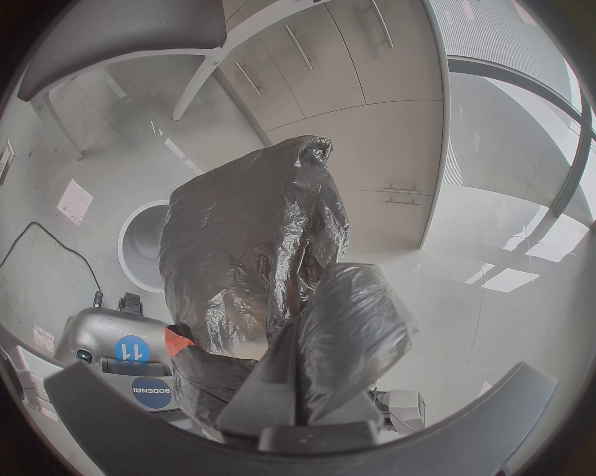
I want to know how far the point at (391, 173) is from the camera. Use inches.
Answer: 21.3 inches
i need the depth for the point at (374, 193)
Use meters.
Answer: 0.674 meters
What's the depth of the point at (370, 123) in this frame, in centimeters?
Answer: 41.4 centimeters
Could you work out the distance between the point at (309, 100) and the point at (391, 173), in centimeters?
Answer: 39.9 centimeters
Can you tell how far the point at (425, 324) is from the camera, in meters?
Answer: 0.600 meters
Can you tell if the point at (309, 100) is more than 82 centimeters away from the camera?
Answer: No
